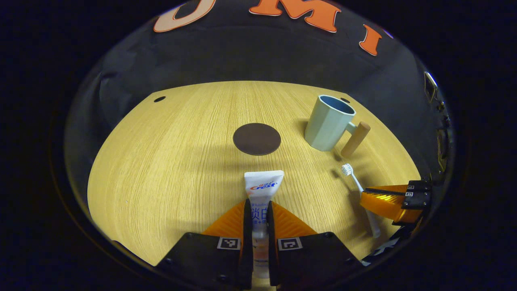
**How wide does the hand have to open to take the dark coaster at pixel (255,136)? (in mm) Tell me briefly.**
Best guess: 101 mm.

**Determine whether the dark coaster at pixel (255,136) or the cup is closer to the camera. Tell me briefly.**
Looks like the cup.

